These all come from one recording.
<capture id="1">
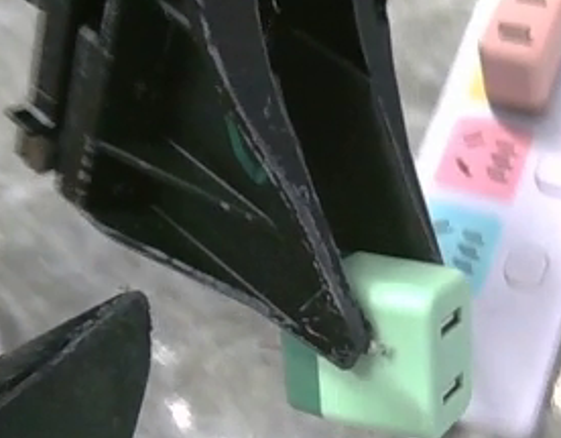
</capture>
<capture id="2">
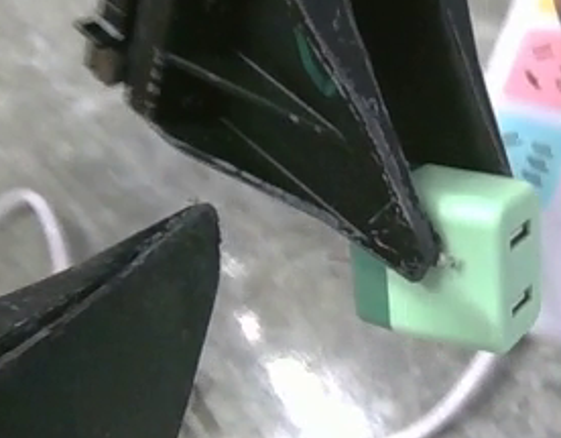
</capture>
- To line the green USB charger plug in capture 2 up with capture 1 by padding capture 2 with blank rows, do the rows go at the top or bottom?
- Top
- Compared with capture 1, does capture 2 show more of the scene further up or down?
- Down
